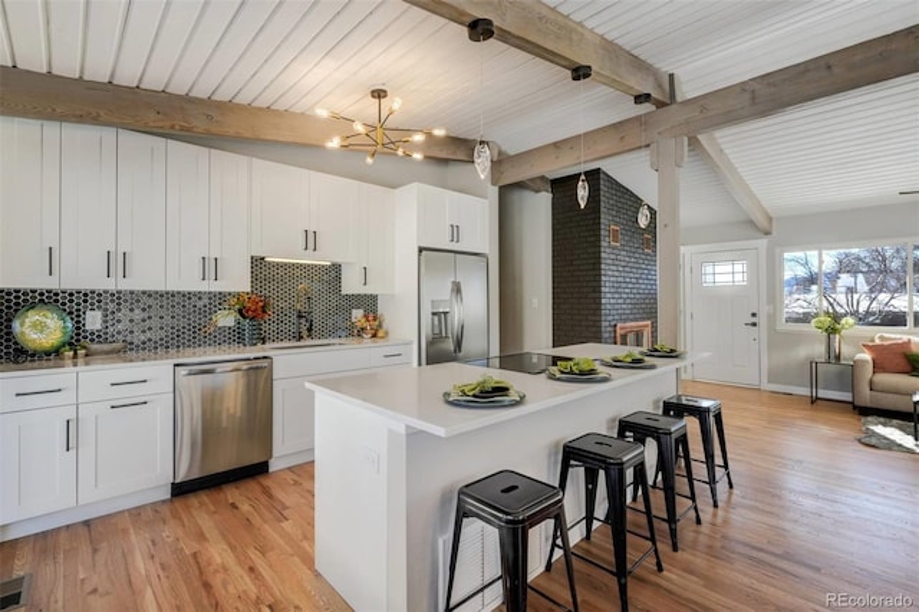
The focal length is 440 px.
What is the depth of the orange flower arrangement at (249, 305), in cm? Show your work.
Endpoints: (227, 303), (271, 309)
Real size ~ 36.6 cm
Size in pixels = sqrt((271 - 227)**2 + (309 - 303)**2) = 44 px
Distance from the camera = focal length * real size / size in pixels = 440 * 36.6 / 44 = 366.0 cm
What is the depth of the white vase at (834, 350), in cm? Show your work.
Endpoints: (834, 333), (834, 362)
Real size ~ 36.8 cm
Size in pixels = 362 - 333 = 29 px
Distance from the camera = focal length * real size / size in pixels = 440 * 36.8 / 29 = 558.3 cm
